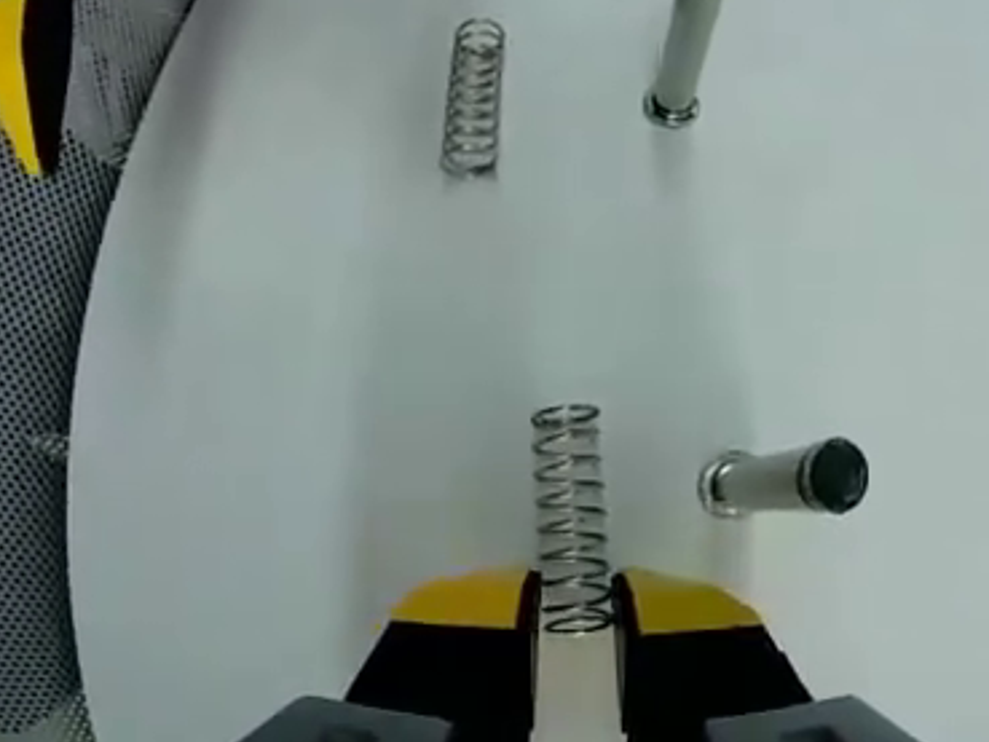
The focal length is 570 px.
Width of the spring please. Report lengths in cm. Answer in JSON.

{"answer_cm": 1.6}

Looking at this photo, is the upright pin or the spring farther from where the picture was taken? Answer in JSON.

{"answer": "spring"}

